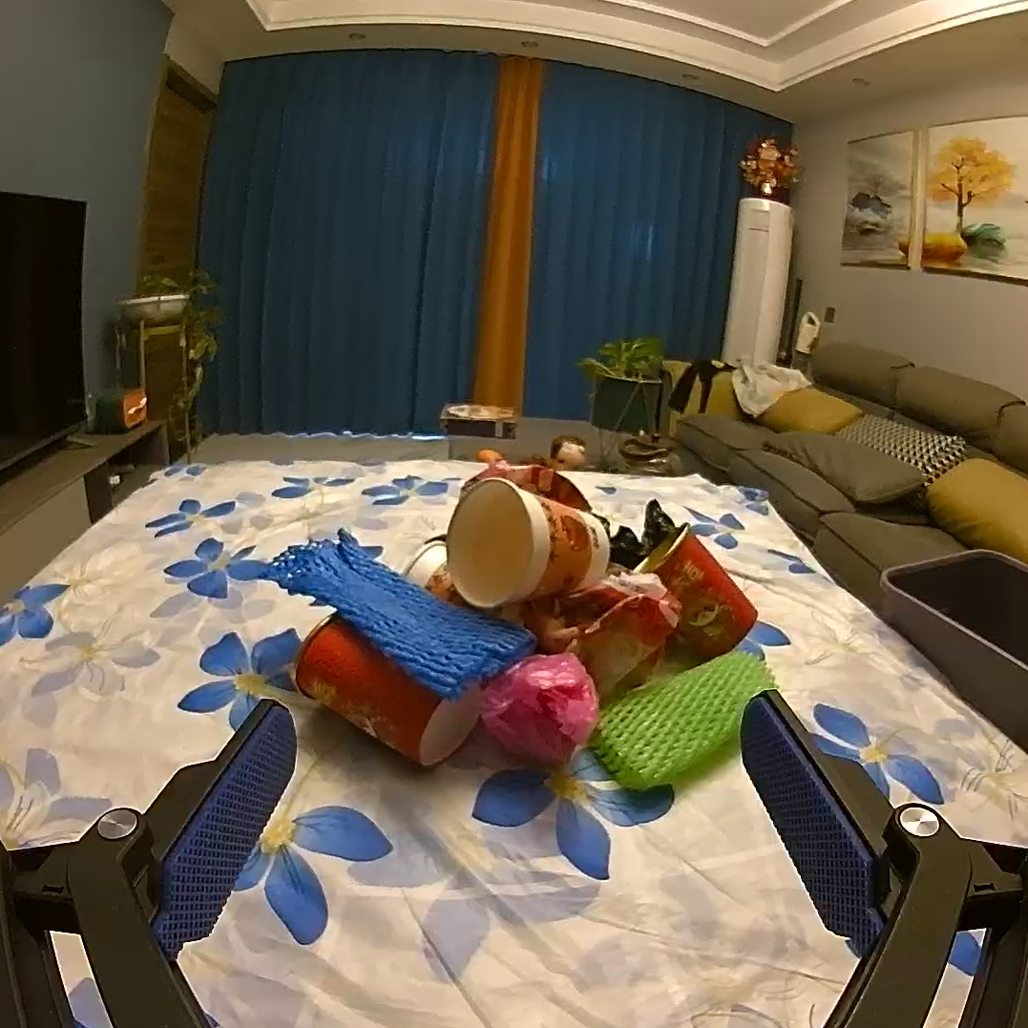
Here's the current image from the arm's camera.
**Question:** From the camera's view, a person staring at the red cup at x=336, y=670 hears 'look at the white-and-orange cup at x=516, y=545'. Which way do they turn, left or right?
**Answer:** right

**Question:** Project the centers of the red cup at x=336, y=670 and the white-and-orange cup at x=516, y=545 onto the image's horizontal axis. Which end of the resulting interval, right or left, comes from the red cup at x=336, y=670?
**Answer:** left

